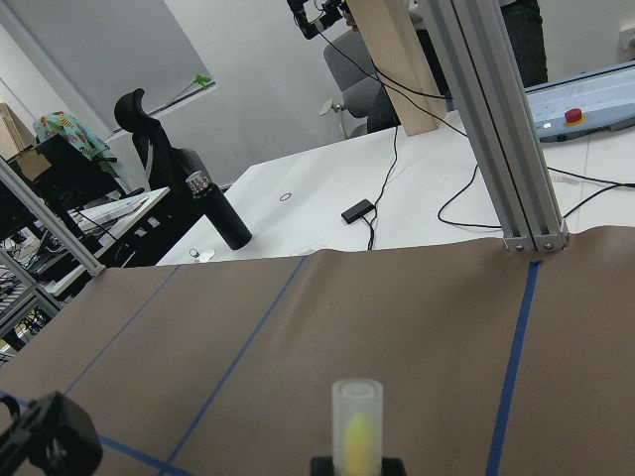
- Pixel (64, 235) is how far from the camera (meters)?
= 1.25
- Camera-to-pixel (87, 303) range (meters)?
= 1.20
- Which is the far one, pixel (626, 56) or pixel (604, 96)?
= pixel (626, 56)
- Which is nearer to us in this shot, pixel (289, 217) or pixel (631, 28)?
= pixel (289, 217)
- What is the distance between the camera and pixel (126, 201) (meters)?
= 2.29
